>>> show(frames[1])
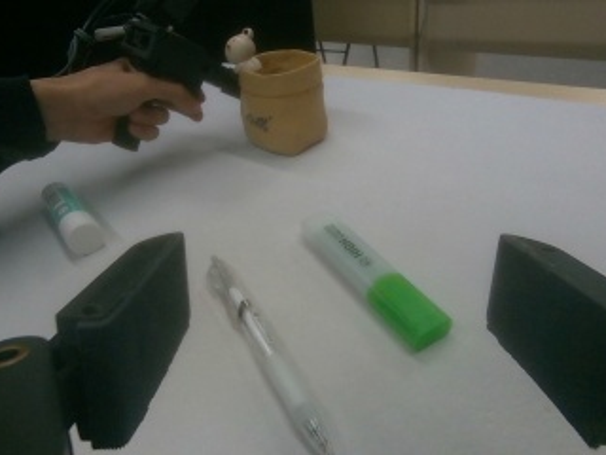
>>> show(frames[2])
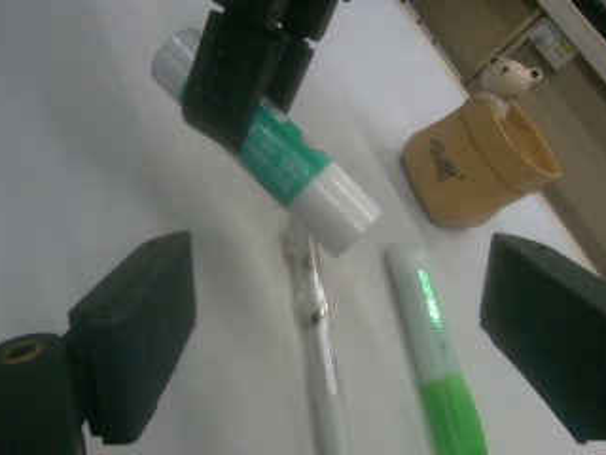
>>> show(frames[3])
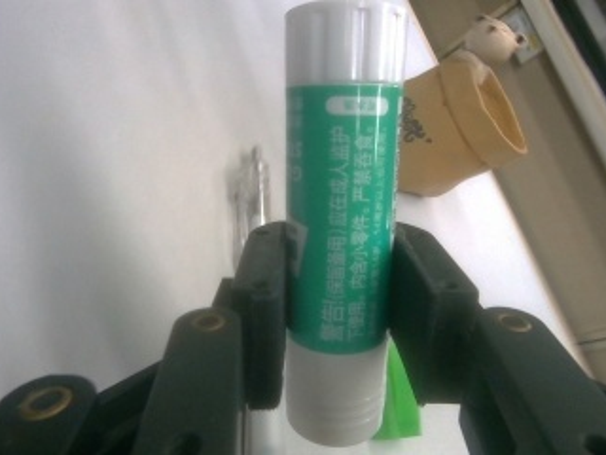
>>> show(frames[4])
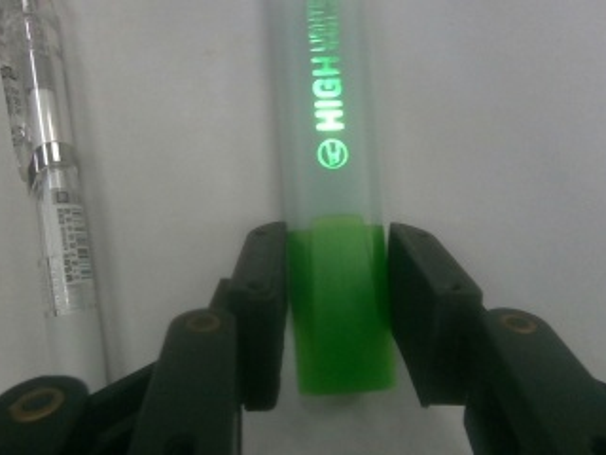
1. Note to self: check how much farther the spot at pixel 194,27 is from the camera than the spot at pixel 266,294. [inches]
roughly 2.0 inches
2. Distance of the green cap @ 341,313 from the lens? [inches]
roughly 3.2 inches
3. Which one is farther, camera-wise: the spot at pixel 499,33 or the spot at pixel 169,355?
the spot at pixel 499,33
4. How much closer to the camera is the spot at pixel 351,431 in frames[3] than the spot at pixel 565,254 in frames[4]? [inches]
1.2 inches
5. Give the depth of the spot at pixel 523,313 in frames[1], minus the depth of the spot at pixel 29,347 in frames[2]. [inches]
0.9 inches
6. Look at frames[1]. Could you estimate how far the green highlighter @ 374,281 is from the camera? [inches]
roughly 8.8 inches
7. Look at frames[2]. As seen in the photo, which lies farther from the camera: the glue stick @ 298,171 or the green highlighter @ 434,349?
the green highlighter
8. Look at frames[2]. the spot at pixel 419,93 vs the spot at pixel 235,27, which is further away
the spot at pixel 419,93
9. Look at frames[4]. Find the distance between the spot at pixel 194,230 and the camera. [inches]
roughly 4.4 inches
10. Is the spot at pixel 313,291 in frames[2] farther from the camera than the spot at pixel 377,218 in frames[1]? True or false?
false
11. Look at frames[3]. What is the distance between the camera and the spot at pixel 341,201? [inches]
roughly 2.8 inches
